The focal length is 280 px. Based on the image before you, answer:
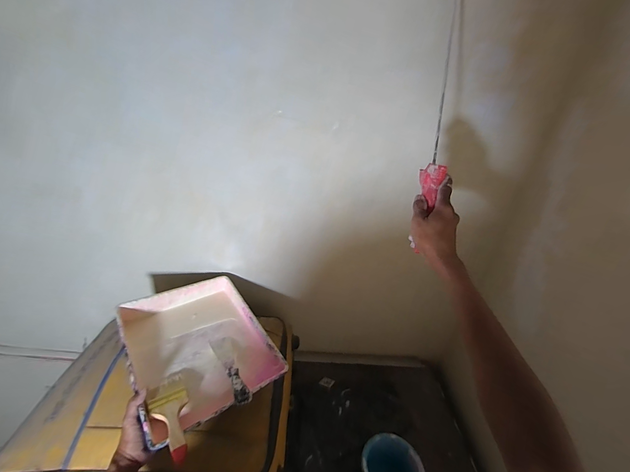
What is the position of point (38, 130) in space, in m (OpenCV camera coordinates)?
(-0.758, -0.290, 0.773)

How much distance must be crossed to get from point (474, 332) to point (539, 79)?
2.206 feet

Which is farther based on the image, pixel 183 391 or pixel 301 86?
pixel 301 86

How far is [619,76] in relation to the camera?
1.752 feet

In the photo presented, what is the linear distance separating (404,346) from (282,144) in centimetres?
83.5

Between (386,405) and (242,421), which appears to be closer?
(242,421)

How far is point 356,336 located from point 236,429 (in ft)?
1.999

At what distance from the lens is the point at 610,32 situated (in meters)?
0.543

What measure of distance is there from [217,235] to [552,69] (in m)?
0.932

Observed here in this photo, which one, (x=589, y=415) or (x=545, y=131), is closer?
(x=589, y=415)

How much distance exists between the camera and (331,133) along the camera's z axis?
27.46 inches

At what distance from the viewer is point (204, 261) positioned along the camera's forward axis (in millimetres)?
865

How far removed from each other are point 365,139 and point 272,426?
699mm

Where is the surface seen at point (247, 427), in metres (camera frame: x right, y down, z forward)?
(-0.142, 0.404, 0.592)

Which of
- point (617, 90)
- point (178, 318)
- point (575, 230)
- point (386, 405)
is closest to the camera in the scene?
point (617, 90)

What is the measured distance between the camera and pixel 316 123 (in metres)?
0.690

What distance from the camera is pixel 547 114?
66.7cm

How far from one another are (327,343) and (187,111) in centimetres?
93.0

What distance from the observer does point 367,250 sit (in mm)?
910

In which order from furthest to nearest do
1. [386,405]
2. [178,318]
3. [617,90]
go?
[386,405] → [178,318] → [617,90]

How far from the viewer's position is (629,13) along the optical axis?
51.6 centimetres

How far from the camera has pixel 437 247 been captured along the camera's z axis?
0.392 metres

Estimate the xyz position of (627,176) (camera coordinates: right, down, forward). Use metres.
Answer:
(0.593, -0.114, 0.534)
